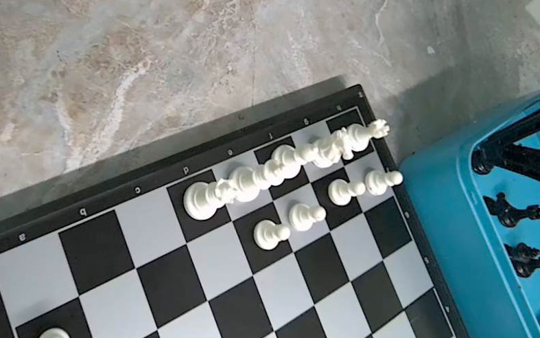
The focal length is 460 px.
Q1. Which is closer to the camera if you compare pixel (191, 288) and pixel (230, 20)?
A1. Pixel (191, 288).

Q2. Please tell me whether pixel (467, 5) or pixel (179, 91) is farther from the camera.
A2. Pixel (467, 5).

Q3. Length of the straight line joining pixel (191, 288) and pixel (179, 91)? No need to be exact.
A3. Approximately 116 mm.

